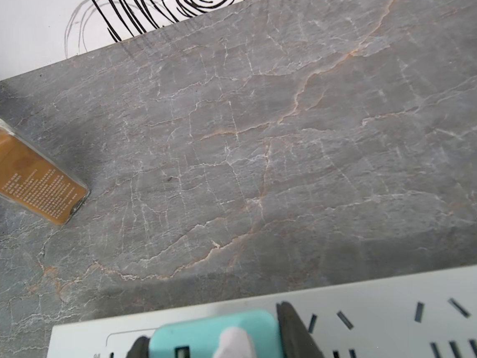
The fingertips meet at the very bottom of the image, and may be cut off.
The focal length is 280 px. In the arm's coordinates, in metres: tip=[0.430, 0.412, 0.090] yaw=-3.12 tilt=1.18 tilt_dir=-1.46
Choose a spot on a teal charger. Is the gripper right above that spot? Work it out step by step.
Teal charger: at (183, 345)
Spot straight below the gripper: (217, 356)
Gap right in the picture ≈ -0.002 m
Gap up in the picture ≈ -0.004 m
Picture right, in the arm's axes = (cos(yaw), sin(yaw)) = (cos(-3.12), sin(-3.12)) = (-1.000, -0.022)
Picture up, in the arm's axes = (-sin(yaw), cos(yaw)) = (0.022, -1.000)
Move = gap right · picture right + gap up · picture up = -0.002 · (-1.000, -0.022) + (-0.004) · (0.022, -1.000) = (0.002, 0.004) m
New position = tip + move = (0.430, 0.412) + (0.002, 0.004) = (0.432, 0.416) m
Length of the move = √(0.002² + 0.004²) = 0.004 m
Lined up (within 0.02 m)? 0.004 < 0.02, so yes
